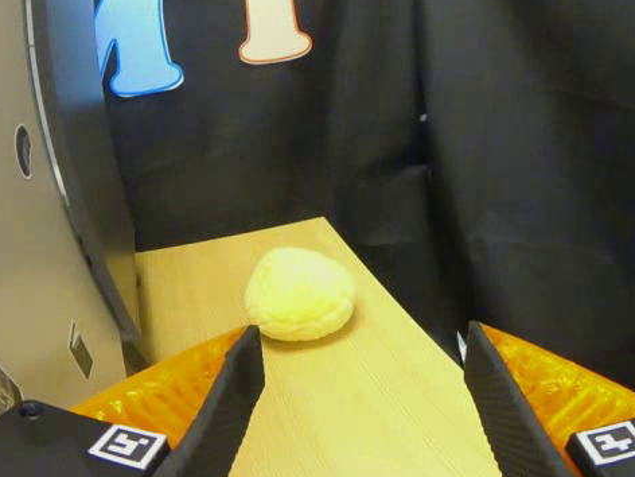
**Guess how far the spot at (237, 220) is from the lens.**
Approximately 0.978 m.

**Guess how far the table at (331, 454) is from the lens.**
Approximately 0.442 m.

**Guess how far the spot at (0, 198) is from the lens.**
Approximately 0.226 m.

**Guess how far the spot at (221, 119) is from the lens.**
Approximately 0.847 m.

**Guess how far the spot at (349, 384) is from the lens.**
Approximately 0.536 m.

